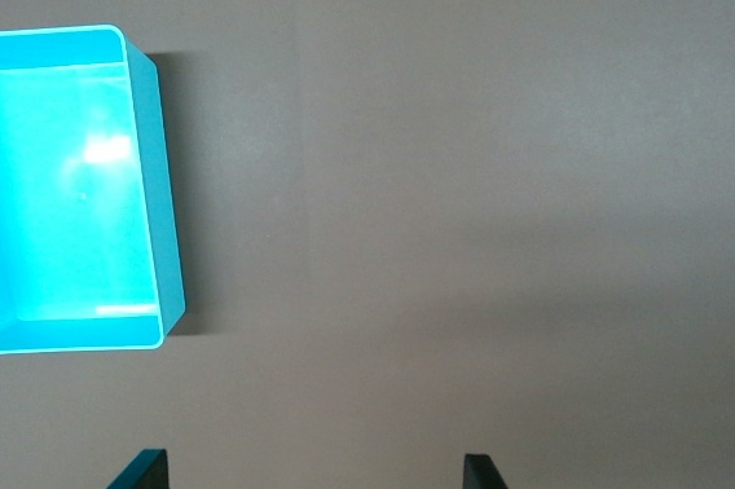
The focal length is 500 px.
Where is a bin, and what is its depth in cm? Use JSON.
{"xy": [153, 185], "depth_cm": 53.7}
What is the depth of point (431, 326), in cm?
62.7
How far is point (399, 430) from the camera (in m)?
0.66
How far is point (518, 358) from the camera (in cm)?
63.5
